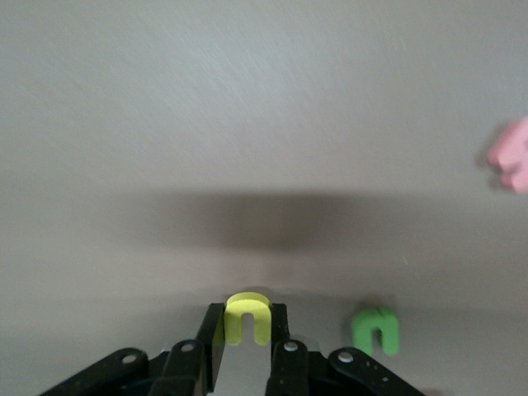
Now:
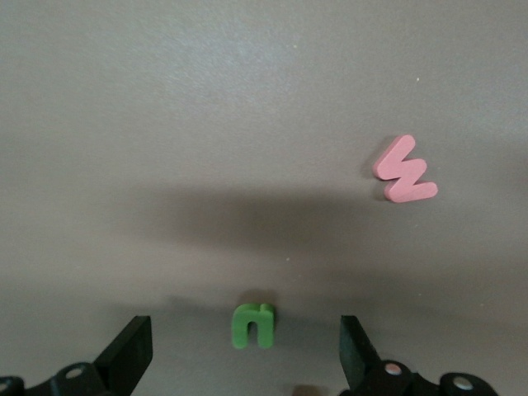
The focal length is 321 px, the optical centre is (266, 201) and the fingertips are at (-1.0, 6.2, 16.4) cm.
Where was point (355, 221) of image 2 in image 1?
[476, 215]
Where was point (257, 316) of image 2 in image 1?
[381, 322]
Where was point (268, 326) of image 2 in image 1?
[393, 332]
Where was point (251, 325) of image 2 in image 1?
[373, 332]
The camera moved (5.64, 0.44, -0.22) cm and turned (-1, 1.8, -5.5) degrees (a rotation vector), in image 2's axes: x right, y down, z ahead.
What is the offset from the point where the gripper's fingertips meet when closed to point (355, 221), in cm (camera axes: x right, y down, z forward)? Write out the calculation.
Match in image 1: (476, 215)
Lens distortion: small
Corrected for the turn = (476, 215) rotated by (1, -1.8, 5.5) degrees = (460, 228)
Parallax in x = 460 − 355 = 105 px
Pixels from centre = 460 − 266 = 194 px
Depth = (focal length × move right − pixels from centre × move ahead) ÷ parallax = (321 × 5.64 − 194 × (-0.22)) ÷ 105 = (1810.44 − (-42.68)) ÷ 105 = 1853.12 ÷ 105 = 17.6 cm
Right of the camera = (x − centre x) × depth ÷ focal length = (355 − 266) × 17.6 ÷ 321 = 4.9 cm
Down from the camera = (y − centre y) × depth ÷ focal length = (221 − 201) × 17.6 ÷ 321 = 1.1 cm
From the fingertips = (right, down, depth) − fingertips = (4.9, 1.1, 17.6) − (-1.0, 6.2, 16.4) = (5.9, -5.1, 1.2) cm
Between the fingers? no
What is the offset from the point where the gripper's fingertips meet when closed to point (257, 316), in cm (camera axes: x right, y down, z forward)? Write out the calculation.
Match in image 1: (381, 322)
Lens distortion: small
Corrected for the turn = (381, 322) rotated by (1, -1.8, 5.5) degrees = (357, 324)
Parallax in x = 357 − 257 = 100 px
Pixels from centre = 357 − 266 = 91 px
Depth = (focal length × move right − pixels from centre × move ahead) ÷ parallax = (321 × 5.64 − 91 × (-0.22)) ÷ 100 = (1810.44 − (-20.02)) ÷ 100 = 1830.46 ÷ 100 = 18.3 cm
Right of the camera = (x − centre x) × depth ÷ focal length = (257 − 266) × 18.3 ÷ 321 = -0.5 cm
Down from the camera = (y − centre y) × depth ÷ focal length = (316 − 201) × 18.3 ÷ 321 = 6.6 cm
From the fingertips = (right, down, depth) − fingertips = (-0.5, 6.6, 18.3) − (-1.0, 6.2, 16.4) = (0.5, 0.4, 1.9) cm
Between the fingers? no
